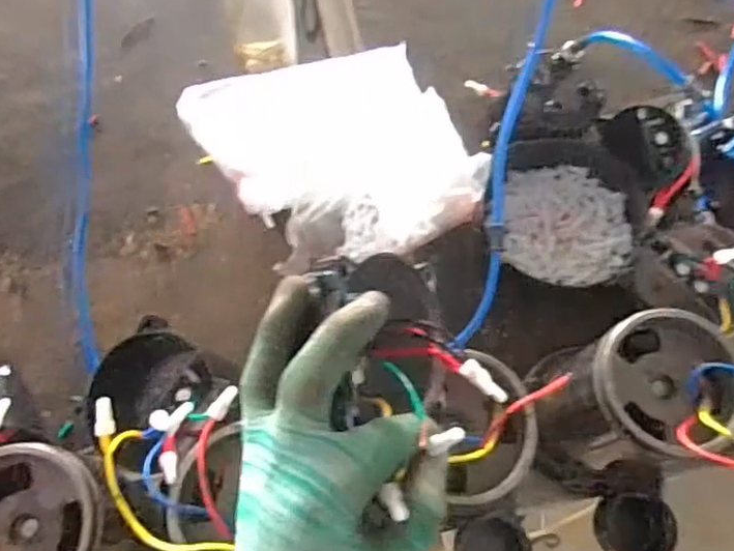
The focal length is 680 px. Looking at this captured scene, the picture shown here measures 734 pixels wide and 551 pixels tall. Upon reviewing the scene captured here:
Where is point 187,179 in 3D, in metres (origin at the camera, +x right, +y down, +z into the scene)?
(-0.172, -0.092, 0.652)

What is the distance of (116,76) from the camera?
2.218 ft

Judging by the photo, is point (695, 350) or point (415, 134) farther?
point (415, 134)

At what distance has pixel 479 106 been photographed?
0.678 m

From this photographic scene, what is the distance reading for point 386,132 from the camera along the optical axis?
2.028 feet

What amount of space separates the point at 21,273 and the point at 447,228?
384 mm

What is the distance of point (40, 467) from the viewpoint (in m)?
0.392

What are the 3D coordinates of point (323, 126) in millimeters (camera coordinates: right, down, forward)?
(-40, -136, 617)

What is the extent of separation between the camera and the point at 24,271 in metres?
0.609

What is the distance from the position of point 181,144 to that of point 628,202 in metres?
0.430

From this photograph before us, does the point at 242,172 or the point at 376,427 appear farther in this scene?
the point at 242,172

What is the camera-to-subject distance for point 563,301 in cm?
60.4

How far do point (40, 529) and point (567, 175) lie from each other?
0.516 metres

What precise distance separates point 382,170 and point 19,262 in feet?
1.106

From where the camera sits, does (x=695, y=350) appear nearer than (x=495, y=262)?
Yes

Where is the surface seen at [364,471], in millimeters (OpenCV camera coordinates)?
(-1, 87, 306)

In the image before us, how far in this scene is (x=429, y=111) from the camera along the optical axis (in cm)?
61.8

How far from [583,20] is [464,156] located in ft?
0.847

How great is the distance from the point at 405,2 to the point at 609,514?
1.749 ft

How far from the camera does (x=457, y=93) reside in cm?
68.8

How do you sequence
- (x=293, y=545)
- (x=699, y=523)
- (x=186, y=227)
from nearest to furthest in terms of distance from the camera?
(x=293, y=545) < (x=186, y=227) < (x=699, y=523)

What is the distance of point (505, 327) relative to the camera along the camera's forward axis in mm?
616

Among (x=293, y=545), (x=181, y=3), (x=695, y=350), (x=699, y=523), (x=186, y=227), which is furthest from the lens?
(x=699, y=523)
